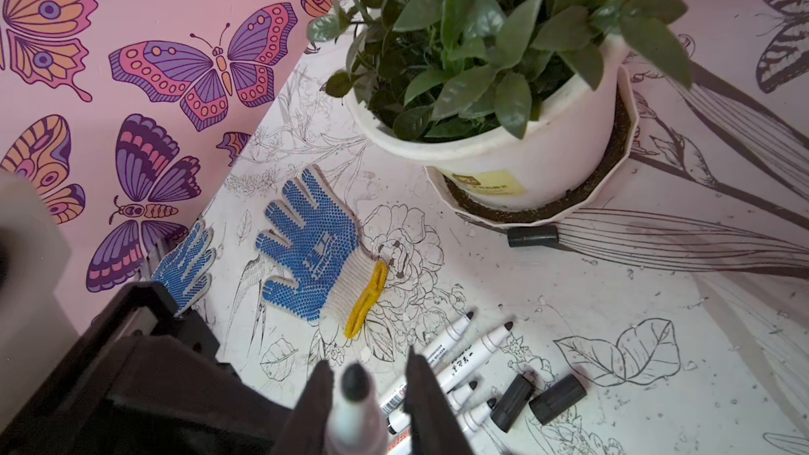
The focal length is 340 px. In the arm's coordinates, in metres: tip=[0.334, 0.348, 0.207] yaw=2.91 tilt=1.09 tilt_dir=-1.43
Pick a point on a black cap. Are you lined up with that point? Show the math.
Black cap: pixel (565, 393)
Spot straight below the gripper: (521, 379)
Error right in the image ≈ 0.024 m
Error up in the image ≈ -0.008 m
Image right, in the arm's axes = (cos(yaw), sin(yaw)) = (cos(2.91), sin(2.91)) = (-0.973, 0.230)
Image up, in the arm's axes = (-sin(yaw), cos(yaw)) = (-0.230, -0.973)
Move = error right × image right + error up × image up = 0.024 × (-0.973, 0.230) + (-0.008) × (-0.230, -0.973) = (-0.022, 0.013) m
Target = tip + move = (0.334, 0.348) + (-0.022, 0.013) = (0.312, 0.361) m
Length of the move = √((-0.022)² + 0.013²) = 0.026 m
Lined up (within 0.02 m)? 0.026 ≥ 0.02, so no
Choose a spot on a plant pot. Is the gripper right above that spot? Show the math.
Plant pot: pixel (515, 173)
Spot straight below the gripper: (521, 379)
Error right in the image ≈ 0.036 m
Error up in the image ≈ 0.103 m
Image right, in the arm's axes = (cos(yaw), sin(yaw)) = (cos(2.91), sin(2.91)) = (-0.973, 0.230)
Image up, in the arm's axes = (-sin(yaw), cos(yaw)) = (-0.230, -0.973)
Move = error right × image right + error up × image up = 0.036 × (-0.973, 0.230) + 0.103 × (-0.230, -0.973) = (-0.059, -0.092) m
Target = tip + move = (0.334, 0.348) + (-0.059, -0.092) = (0.275, 0.256) m
Length of the move = √((-0.059)² + (-0.092)²) = 0.109 m
Lined up (within 0.02 m)? 0.109 ≥ 0.02, so no
